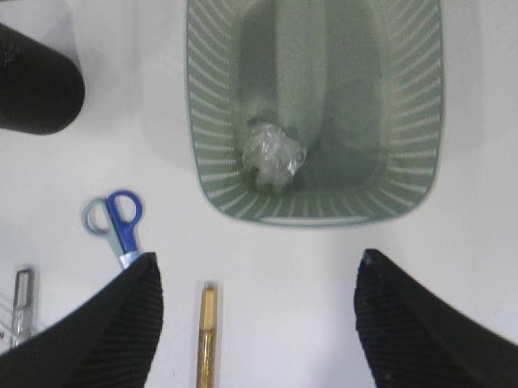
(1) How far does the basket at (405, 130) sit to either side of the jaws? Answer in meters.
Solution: right by 0.114 m
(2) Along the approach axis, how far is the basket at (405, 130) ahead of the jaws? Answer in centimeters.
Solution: about 18.2 cm
